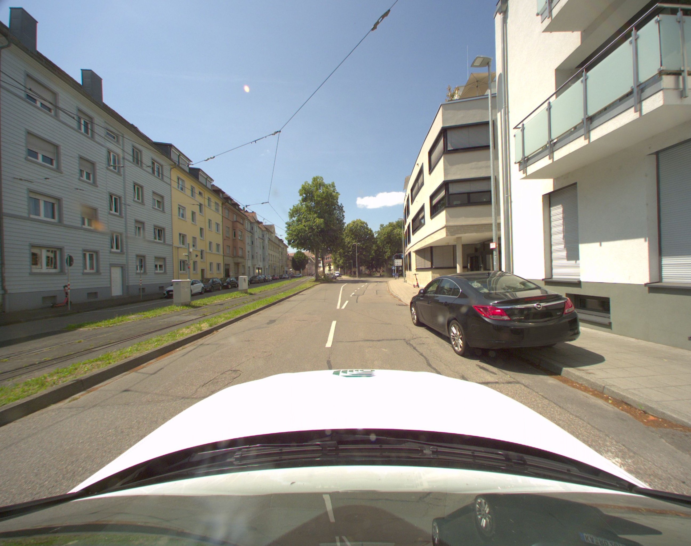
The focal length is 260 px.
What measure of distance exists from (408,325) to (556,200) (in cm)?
526

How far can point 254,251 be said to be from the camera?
193 ft

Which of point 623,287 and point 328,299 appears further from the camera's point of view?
point 328,299

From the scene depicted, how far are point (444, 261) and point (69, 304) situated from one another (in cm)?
2337

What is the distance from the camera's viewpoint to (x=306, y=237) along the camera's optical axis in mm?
39141

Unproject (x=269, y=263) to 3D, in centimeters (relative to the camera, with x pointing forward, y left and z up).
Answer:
(7926, 2481, 233)

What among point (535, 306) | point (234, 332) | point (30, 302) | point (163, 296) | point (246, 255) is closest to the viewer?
point (535, 306)

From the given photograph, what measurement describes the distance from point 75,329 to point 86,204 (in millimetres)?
14271

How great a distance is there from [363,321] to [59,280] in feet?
62.4

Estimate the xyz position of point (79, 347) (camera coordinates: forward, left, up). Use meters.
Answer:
(6.07, 6.36, -1.75)

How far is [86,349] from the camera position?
19.1 feet

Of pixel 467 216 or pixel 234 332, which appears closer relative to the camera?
pixel 234 332

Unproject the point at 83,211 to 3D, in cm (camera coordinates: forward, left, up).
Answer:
(1722, 1776, 396)

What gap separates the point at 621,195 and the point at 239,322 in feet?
34.4

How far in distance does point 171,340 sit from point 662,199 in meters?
10.4

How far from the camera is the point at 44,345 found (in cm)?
634

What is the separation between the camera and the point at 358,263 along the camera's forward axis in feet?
247

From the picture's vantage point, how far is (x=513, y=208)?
8565 millimetres

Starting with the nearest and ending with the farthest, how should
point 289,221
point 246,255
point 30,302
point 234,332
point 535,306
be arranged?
1. point 535,306
2. point 234,332
3. point 30,302
4. point 289,221
5. point 246,255

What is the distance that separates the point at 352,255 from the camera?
7254cm

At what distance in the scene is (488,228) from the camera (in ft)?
46.3

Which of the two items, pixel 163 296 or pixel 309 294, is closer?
pixel 309 294

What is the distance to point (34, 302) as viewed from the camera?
13.9m
